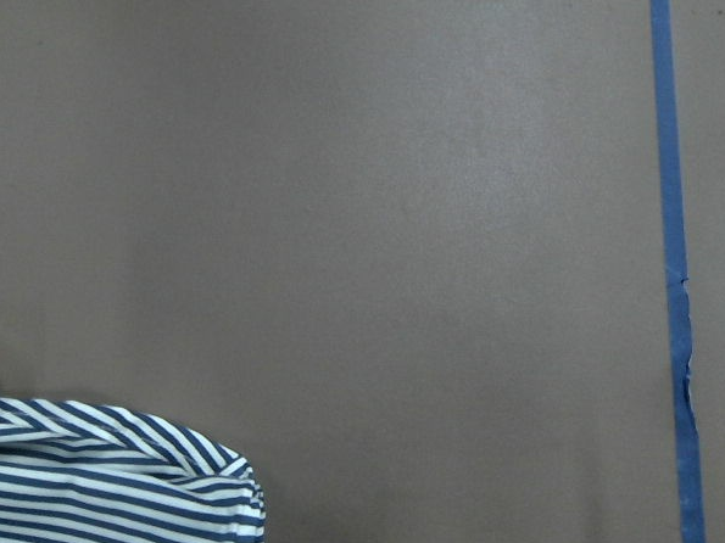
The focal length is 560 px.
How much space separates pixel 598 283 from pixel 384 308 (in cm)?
10.1

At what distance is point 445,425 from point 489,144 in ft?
0.454

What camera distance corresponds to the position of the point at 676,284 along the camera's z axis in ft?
0.860

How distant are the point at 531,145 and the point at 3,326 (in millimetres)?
268

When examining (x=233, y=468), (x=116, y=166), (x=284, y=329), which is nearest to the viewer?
(x=233, y=468)

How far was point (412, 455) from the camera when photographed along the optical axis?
24.7cm

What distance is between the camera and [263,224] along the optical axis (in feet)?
0.897

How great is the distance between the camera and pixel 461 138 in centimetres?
28.2

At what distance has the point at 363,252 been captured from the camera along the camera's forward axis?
269 mm

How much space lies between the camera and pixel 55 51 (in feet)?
0.978

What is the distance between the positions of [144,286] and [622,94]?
25.5cm

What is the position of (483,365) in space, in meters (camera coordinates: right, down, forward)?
(0.055, 0.043, 0.256)

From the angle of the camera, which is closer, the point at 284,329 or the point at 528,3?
the point at 284,329

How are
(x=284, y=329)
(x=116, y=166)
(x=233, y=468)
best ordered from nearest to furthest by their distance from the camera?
(x=233, y=468), (x=284, y=329), (x=116, y=166)

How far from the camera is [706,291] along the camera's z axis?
261mm

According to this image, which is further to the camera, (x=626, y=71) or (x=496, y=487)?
(x=626, y=71)

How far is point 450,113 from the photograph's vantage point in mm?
285

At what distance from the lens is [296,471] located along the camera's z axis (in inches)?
9.71

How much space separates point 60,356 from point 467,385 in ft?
0.613

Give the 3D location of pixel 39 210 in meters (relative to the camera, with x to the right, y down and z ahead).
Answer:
(-0.158, -0.030, 0.277)

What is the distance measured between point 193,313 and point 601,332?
7.44 inches

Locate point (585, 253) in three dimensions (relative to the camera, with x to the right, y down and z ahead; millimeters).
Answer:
(106, -8, 267)
